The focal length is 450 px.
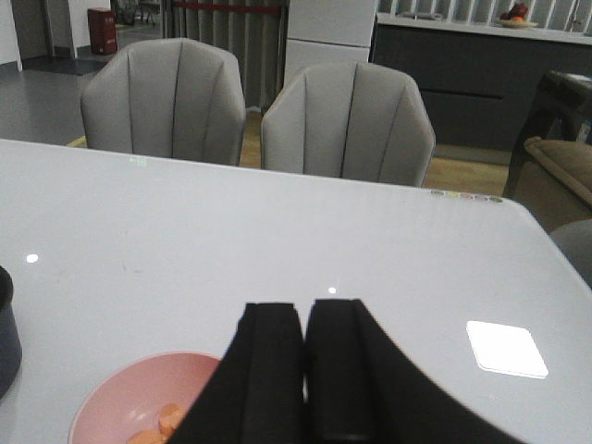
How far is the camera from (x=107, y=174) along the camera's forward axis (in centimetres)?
84.2

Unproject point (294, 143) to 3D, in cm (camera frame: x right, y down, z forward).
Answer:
(0.3, -19.4, 130.8)

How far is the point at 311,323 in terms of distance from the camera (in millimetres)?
106

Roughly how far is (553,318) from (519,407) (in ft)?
0.576

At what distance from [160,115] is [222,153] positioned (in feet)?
0.817

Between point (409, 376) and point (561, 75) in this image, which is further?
point (561, 75)

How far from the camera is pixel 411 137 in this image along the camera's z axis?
48.57 inches

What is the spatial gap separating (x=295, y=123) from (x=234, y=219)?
631mm

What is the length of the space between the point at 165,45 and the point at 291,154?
51.2 centimetres

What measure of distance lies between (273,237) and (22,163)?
517mm

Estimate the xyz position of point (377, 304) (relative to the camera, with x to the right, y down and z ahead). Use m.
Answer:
(0.105, 0.116, 0.565)

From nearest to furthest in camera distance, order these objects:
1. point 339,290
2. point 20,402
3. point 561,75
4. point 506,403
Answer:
point 20,402 < point 506,403 < point 339,290 < point 561,75

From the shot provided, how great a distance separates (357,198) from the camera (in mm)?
840

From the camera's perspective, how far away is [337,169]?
4.502 feet

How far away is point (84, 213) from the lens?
0.709 m

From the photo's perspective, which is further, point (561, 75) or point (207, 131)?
point (561, 75)

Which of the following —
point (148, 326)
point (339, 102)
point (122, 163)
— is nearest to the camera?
point (148, 326)

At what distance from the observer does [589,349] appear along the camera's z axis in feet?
1.737

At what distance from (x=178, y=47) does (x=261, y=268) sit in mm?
1014

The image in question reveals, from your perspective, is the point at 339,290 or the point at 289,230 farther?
the point at 289,230

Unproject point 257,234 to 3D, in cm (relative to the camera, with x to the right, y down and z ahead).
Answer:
(-5.5, 3.5, 69.5)

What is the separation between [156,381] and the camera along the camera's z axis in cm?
39.0

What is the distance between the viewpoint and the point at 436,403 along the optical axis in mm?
74
